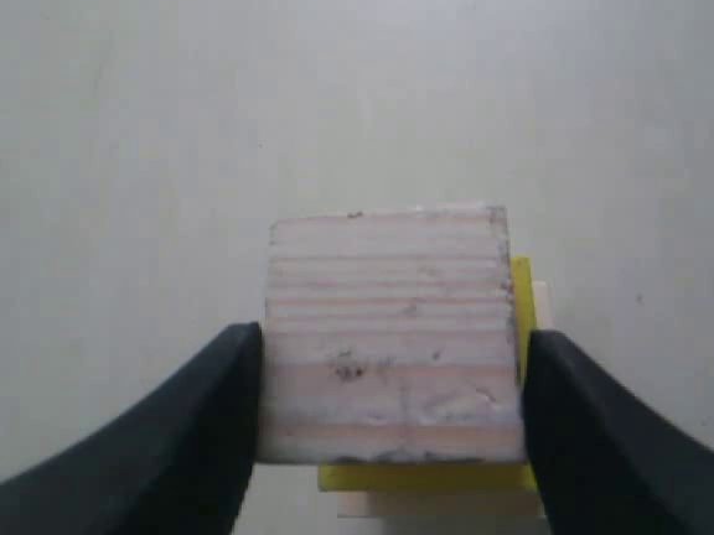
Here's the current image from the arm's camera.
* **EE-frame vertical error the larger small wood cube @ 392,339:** 9 mm up
